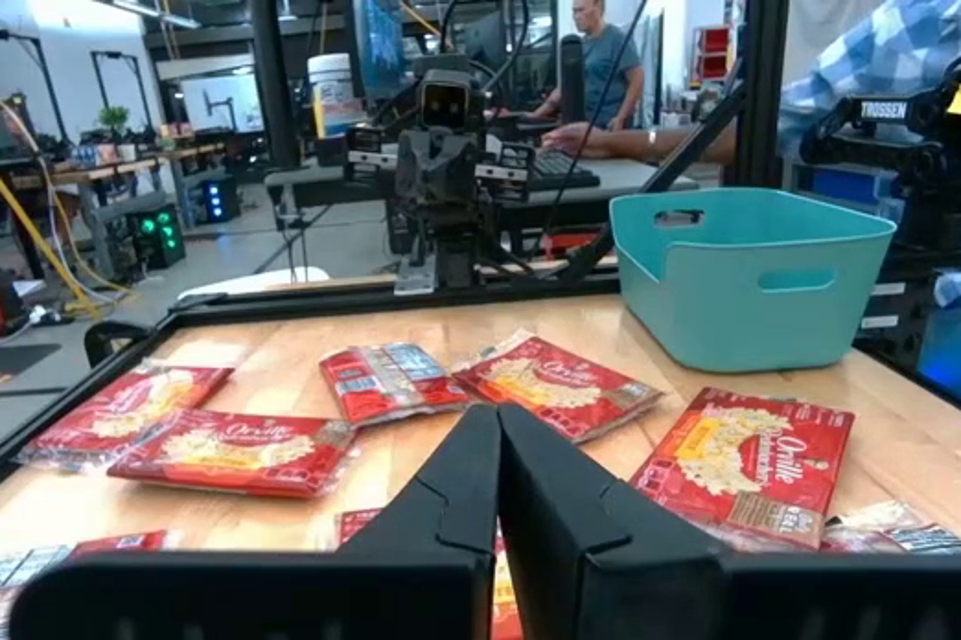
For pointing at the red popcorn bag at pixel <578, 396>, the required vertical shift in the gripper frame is down.
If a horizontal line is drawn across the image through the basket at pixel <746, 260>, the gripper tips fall below it.
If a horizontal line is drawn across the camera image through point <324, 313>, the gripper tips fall below it.
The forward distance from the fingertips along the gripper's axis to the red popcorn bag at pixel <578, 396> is 332 millimetres.
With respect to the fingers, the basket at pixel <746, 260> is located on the right.
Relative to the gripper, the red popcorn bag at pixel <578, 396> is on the right.
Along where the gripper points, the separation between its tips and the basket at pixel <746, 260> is 355 millimetres.
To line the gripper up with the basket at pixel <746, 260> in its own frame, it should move 222 millimetres to the right and 45 millimetres down.
